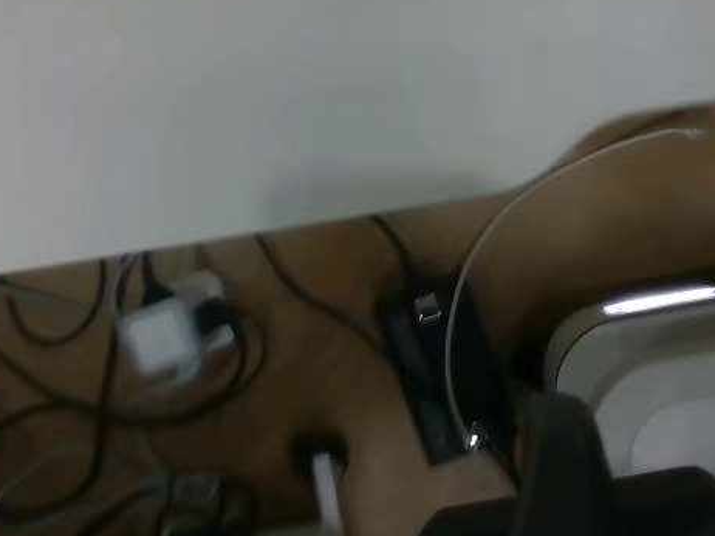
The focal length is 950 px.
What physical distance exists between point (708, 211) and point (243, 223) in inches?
26.03

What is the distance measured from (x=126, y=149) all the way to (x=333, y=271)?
23.14 inches

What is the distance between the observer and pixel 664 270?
914mm

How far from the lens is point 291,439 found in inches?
38.20

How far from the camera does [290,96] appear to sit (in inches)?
13.76

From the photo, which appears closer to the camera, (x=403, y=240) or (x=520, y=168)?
(x=520, y=168)

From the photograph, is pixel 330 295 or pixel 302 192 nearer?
pixel 302 192

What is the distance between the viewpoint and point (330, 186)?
1.167ft

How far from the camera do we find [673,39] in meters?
0.340

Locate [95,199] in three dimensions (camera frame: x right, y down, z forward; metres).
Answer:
(-0.097, -0.026, 0.358)

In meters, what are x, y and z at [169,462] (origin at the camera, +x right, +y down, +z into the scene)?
(-0.188, 0.195, 0.976)

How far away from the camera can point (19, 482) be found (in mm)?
981

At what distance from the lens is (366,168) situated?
35.4cm

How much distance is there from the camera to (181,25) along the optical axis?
1.134 feet

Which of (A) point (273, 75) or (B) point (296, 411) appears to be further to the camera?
(B) point (296, 411)

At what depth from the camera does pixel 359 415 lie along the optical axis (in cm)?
96.5

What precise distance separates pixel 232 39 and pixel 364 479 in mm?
706

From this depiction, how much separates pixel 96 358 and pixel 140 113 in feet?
2.102

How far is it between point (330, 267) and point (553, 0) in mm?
612

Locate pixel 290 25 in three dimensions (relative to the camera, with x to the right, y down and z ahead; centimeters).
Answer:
(-2.4, -8.8, 34.5)

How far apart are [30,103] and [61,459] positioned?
2.279ft
